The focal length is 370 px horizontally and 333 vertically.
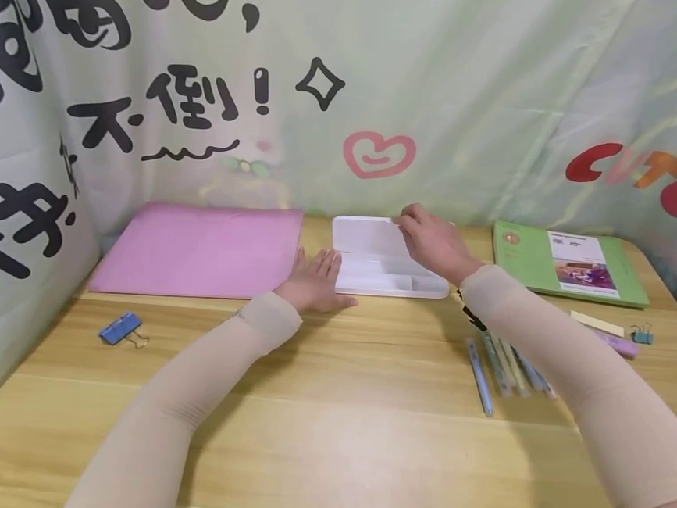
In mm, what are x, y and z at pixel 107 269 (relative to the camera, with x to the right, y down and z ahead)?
(-397, 29, 641)

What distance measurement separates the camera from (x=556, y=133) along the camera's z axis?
1.817 ft

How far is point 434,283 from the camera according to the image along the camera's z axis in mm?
610

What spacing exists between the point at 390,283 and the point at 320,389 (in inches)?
8.94

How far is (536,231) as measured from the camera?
694 mm

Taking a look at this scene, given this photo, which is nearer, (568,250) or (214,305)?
(214,305)

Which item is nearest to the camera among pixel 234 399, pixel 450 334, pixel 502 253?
pixel 234 399

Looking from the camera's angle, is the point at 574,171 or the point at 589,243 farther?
the point at 589,243

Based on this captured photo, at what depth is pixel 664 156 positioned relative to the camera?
57.4cm

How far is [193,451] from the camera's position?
435mm

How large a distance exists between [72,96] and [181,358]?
1.386ft

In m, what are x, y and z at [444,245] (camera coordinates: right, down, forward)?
(0.147, -0.014, 0.504)

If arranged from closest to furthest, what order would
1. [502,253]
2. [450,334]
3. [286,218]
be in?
[450,334] → [502,253] → [286,218]

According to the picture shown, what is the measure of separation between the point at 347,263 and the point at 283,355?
20.9 centimetres

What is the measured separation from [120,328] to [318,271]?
30.3 centimetres

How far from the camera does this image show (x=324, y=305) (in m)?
0.52

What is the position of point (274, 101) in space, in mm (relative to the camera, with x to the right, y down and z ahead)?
(-97, -259, 565)

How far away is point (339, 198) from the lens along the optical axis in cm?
71.3

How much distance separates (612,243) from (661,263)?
0.293 feet

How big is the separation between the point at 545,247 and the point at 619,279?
128 millimetres

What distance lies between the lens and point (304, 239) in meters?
0.70

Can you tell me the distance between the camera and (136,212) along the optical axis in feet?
2.43
